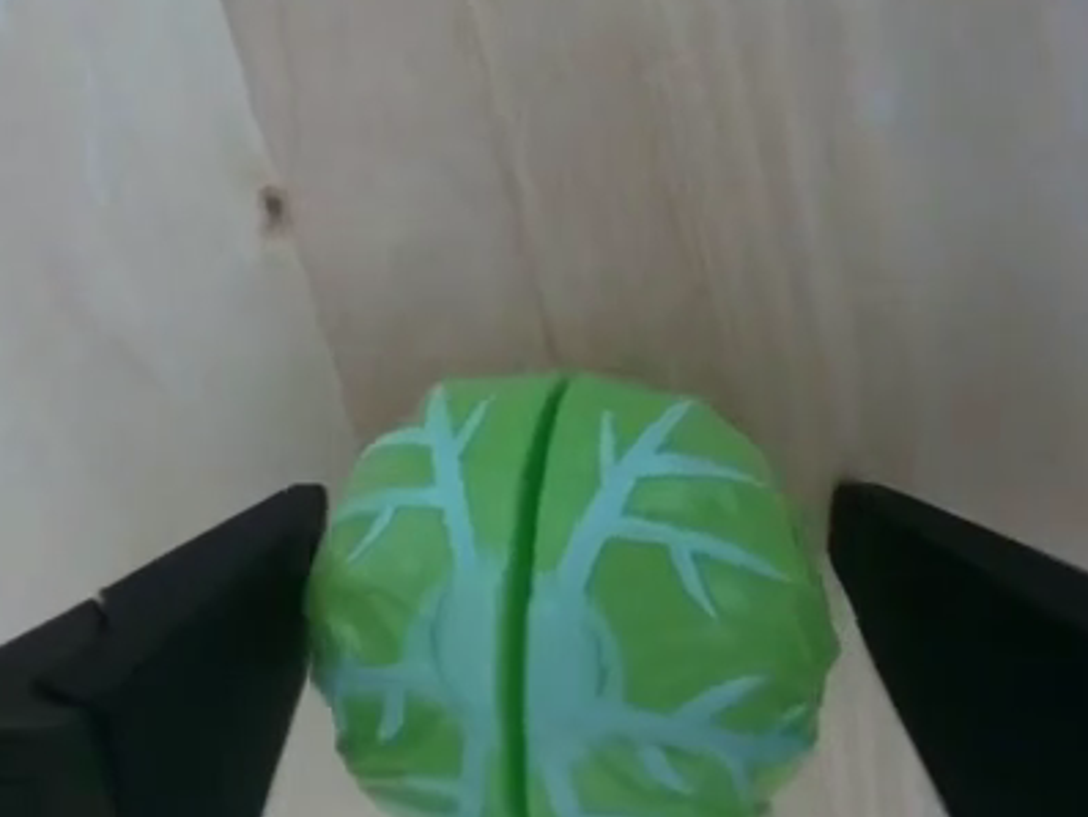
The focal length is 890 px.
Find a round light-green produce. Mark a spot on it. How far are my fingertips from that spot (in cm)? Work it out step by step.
Where the fingertips would meet: pixel (596, 531), depth ≈ 11.0 cm
Round light-green produce: pixel (576, 615), depth ≈ 7.3 cm
Ahead = object depth - fingertip depth = 7.3 - 11.0 = -3.7 cm
Right of the fingertips ≈ -0.5 cm
Down from the fingertips ≈ 0.1 cm
Total distance = √(ahead² + right² + down²) = √((-3.7)² + (-0.5)² + 0.1²) = 3.7 cm
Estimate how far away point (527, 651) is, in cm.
7.4
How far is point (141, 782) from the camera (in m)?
0.065
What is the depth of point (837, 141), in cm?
9.1
